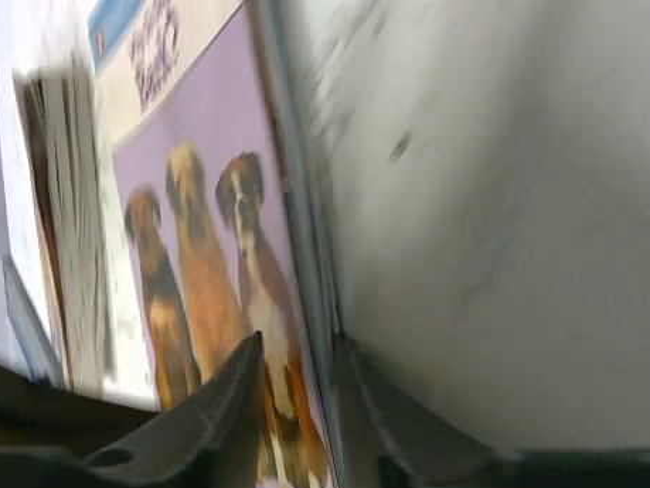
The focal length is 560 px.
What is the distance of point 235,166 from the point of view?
180 millimetres

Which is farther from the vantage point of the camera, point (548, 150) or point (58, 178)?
point (58, 178)

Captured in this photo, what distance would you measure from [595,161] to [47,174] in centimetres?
29.8

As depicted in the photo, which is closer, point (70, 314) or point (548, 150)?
point (548, 150)

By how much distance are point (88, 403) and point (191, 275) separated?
0.250ft

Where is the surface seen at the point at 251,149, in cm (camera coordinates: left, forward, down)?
(2.3, 17.0, -2.9)

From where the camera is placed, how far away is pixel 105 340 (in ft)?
1.13

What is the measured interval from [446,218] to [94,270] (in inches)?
10.53

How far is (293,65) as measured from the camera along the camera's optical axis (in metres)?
0.16

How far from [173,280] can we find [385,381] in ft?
0.51

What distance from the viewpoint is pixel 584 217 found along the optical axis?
9.6 centimetres

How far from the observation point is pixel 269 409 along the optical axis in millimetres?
181

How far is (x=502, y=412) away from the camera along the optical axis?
115mm

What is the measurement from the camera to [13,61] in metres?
0.46

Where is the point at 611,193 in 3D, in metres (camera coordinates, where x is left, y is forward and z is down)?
(-0.047, 0.092, -0.008)

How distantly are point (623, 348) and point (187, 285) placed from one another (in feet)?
0.56

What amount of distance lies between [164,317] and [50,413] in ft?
0.37

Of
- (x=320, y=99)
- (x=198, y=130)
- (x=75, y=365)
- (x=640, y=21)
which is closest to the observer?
(x=640, y=21)

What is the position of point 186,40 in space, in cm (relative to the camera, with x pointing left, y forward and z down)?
(5.0, 19.9, -7.3)

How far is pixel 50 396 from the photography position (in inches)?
5.78

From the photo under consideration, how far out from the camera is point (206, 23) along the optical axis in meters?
0.18

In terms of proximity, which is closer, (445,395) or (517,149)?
(517,149)

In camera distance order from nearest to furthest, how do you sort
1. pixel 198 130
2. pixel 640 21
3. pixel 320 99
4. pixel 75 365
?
1. pixel 640 21
2. pixel 320 99
3. pixel 198 130
4. pixel 75 365
